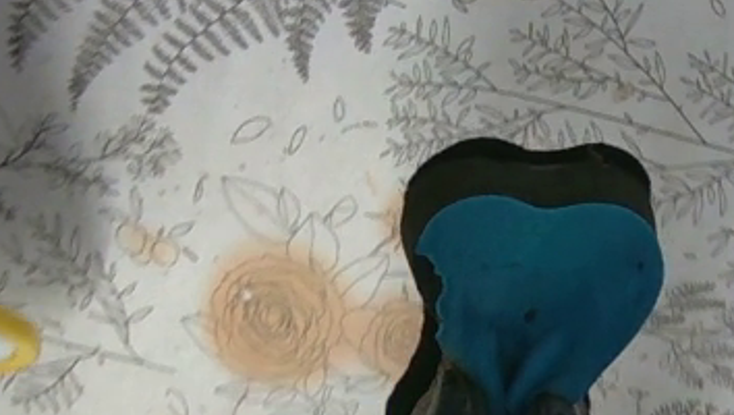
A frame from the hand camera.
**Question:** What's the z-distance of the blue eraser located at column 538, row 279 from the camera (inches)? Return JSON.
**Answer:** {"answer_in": 4.7}

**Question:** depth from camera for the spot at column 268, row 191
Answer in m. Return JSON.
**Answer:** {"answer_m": 0.271}

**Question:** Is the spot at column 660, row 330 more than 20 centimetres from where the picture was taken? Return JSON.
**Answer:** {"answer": true}

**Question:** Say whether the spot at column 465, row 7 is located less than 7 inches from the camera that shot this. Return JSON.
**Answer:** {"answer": false}

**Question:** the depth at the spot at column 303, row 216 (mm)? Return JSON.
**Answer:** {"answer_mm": 271}

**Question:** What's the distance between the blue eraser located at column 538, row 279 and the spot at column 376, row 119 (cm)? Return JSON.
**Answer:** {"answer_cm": 14.8}

